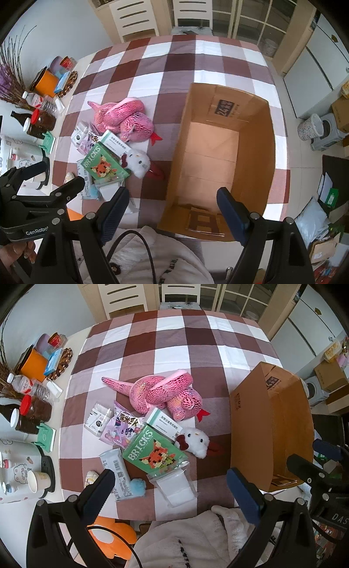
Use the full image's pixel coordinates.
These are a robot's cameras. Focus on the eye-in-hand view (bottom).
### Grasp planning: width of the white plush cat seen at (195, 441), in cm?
~5.6cm

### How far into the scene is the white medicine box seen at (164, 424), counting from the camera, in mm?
~288mm

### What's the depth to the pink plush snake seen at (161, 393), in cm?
~25.4cm

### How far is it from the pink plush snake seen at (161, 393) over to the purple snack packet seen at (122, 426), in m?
~0.118m

